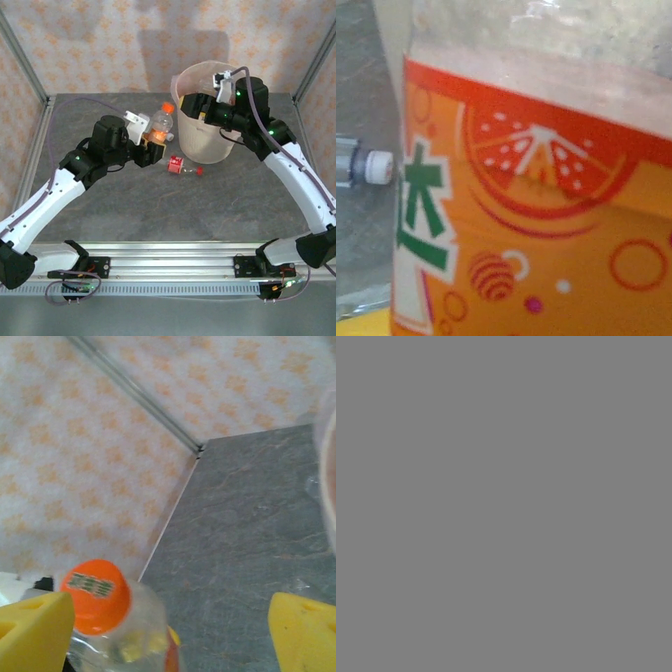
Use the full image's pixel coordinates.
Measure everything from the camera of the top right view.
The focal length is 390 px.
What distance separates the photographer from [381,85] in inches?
19.19

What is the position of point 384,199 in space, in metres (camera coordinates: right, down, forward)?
(-0.118, 0.031, 0.410)

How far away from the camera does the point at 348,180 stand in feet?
1.237

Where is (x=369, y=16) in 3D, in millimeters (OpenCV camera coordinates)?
(-180, -207, 548)

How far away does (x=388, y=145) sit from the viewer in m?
0.443

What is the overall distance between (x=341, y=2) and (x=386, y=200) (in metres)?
0.316

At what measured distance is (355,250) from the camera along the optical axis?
38.0cm

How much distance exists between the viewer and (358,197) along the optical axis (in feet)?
1.339

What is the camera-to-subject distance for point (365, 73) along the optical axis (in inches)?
19.42

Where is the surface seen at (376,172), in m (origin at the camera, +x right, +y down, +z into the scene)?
(-0.118, 0.004, 0.382)

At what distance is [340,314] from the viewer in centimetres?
34.9

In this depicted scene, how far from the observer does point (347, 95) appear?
0.472 meters

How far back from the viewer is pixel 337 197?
15.98 inches
